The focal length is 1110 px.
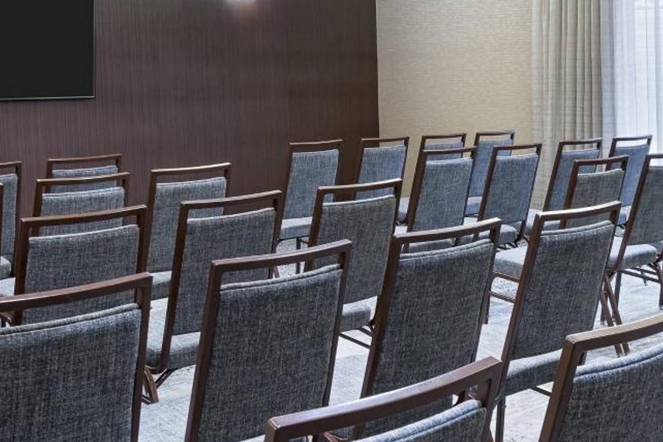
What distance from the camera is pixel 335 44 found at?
34.9 ft

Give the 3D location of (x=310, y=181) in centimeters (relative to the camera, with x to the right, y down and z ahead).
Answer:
(-12, -23, 656)

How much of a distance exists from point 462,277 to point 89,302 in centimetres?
141

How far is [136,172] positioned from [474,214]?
323 centimetres

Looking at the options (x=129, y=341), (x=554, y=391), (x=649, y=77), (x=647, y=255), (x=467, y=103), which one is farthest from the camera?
(x=467, y=103)

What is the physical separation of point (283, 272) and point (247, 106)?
148 inches

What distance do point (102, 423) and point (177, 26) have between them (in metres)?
7.54

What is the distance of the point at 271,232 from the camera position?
4.03 m

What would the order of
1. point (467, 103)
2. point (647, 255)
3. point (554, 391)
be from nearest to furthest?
point (554, 391)
point (647, 255)
point (467, 103)

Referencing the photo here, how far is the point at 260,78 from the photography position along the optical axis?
33.0ft

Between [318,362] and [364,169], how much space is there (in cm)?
398

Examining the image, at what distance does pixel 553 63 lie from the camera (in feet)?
30.1

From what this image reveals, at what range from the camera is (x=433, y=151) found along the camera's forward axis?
5.64 m

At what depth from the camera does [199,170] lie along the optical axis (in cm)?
514

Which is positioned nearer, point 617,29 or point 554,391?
point 554,391

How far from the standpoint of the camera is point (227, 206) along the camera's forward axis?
4451 mm

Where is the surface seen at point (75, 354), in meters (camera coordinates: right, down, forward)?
(-0.49, 0.26, 2.18)

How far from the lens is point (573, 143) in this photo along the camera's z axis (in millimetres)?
6258

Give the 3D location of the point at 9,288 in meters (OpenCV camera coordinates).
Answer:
(-1.40, 0.30, 4.99)

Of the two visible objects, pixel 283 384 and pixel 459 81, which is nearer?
pixel 283 384

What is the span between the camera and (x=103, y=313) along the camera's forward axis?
2207 millimetres

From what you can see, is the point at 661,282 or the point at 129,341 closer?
the point at 129,341

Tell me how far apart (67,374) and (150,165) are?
731 cm
